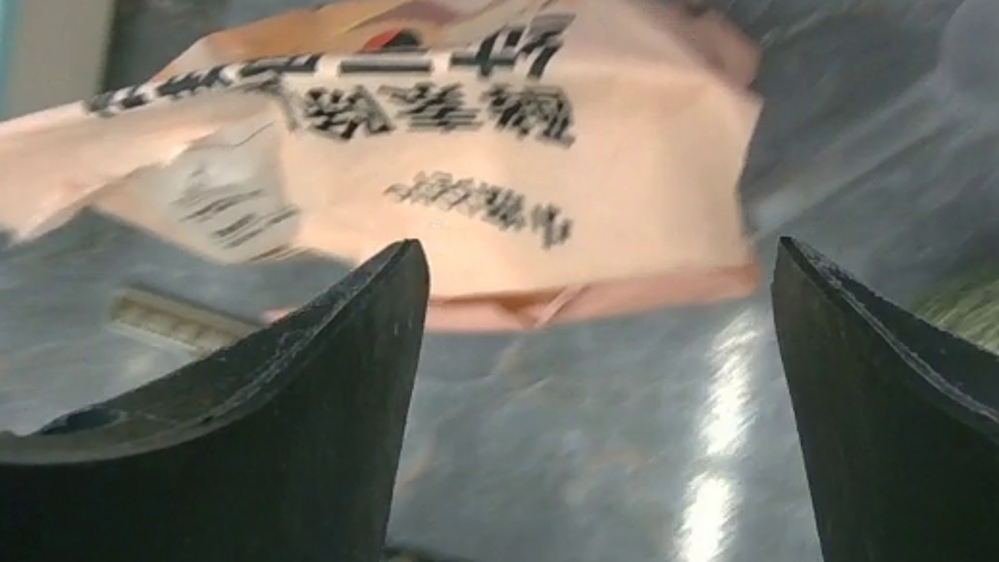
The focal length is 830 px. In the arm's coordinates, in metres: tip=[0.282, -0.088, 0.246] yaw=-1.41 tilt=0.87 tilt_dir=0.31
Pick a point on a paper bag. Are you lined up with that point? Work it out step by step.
Paper bag: at (501, 114)
Going straight down, the gripper lands at: (645, 224)
Gap right in the image ≈ -0.038 m
Gap up in the image ≈ 0.028 m
Image right, in the arm's axes = (cos(yaw), sin(yaw)) = (cos(-1.41), sin(-1.41)) = (0.160, -0.987)
Image up, in the arm's axes = (-sin(yaw), cos(yaw)) = (0.987, 0.160)
Move = gap right * image right + gap up * image up = -0.038 * (0.160, -0.987) + 0.028 * (0.987, 0.160) = (0.022, 0.042) m
Target = tip + move = (0.282, -0.088) + (0.022, 0.042) = (0.304, -0.046) m
Distance to move = sqrt(0.022^2 + 0.042^2) = 0.047 m
Lined up (within 0.02 m)? 0.047 >= 0.02, so no
